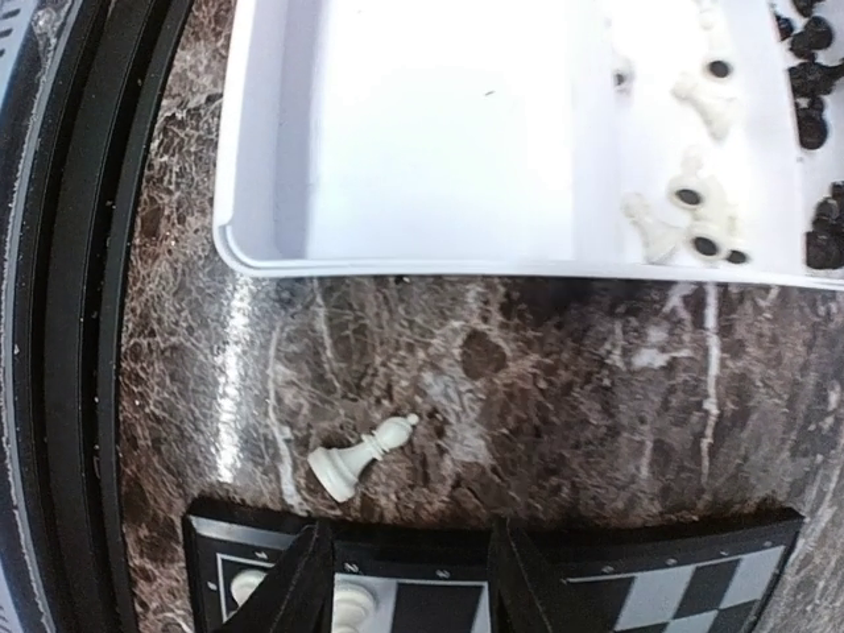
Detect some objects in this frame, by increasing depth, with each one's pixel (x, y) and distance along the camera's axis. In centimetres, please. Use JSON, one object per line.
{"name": "white chess piece", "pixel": [719, 61], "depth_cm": 13.3}
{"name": "white chess piece", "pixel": [719, 112], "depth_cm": 13.6}
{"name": "white plastic tray", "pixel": [358, 136], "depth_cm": 13.7}
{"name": "white chess piece", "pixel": [737, 244], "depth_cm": 13.7}
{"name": "white chess piece", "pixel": [687, 190], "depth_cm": 13.8}
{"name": "white chess piece", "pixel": [352, 604], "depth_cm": 13.8}
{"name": "white chess piece", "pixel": [661, 239], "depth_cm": 13.9}
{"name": "chess board", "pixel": [719, 576], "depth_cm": 14.9}
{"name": "white chess piece", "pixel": [338, 471], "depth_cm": 15.1}

